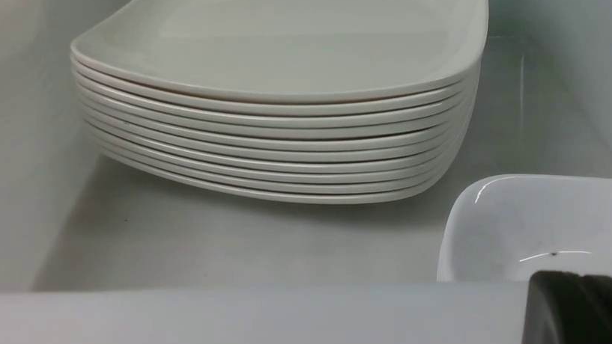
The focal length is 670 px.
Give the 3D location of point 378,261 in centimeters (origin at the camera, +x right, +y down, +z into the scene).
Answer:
(3.8, 4.7, 35.9)

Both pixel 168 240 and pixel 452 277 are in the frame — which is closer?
pixel 452 277

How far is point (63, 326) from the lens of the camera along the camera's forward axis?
0.140 meters

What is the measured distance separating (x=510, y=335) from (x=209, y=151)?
0.259 metres

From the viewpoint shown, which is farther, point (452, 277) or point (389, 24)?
point (389, 24)

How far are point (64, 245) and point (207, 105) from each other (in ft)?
0.384

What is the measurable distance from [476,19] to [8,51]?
0.889ft

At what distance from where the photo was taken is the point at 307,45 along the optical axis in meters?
0.440

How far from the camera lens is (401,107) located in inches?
13.12

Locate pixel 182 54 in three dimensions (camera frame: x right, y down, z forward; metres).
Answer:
(-0.078, -0.074, 0.426)

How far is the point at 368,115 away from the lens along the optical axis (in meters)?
0.334

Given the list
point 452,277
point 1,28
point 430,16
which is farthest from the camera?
point 430,16

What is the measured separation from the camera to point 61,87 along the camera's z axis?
0.416 m

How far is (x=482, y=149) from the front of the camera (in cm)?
44.4

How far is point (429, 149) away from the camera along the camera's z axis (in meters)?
0.352

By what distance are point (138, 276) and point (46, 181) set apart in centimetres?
8.1

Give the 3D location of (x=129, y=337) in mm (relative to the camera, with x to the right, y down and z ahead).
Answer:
(-35, 33, 137)

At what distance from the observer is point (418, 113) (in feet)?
1.099

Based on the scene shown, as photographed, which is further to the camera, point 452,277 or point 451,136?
point 451,136

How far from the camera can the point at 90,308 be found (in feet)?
0.469

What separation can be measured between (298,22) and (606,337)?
1.307 feet

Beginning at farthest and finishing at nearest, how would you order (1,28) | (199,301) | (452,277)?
(1,28) > (452,277) > (199,301)

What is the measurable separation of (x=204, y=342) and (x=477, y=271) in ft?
0.645
